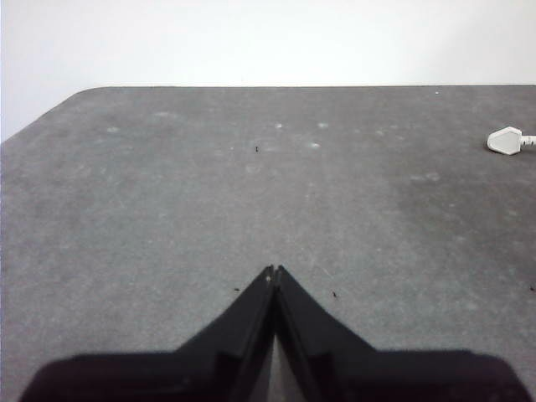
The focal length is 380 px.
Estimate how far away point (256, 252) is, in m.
0.315
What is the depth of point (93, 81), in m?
0.707
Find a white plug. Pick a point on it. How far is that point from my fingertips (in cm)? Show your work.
Where the fingertips would meet: at (274, 278), depth ~ 13.3 cm
White plug: at (507, 141), depth ~ 46.1 cm
Forward = object depth - fingertip depth = 46.1 - 13.3 = 32.8 cm
Right of the fingertips ~ 28.1 cm
Down from the fingertips ~ -10.0 cm
Distance = sqrt(forward**2 + right**2 + down**2) = sqrt(32.8**2 + 28.1**2 + (-10.0)**2) = 44.3 cm
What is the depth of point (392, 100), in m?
0.633
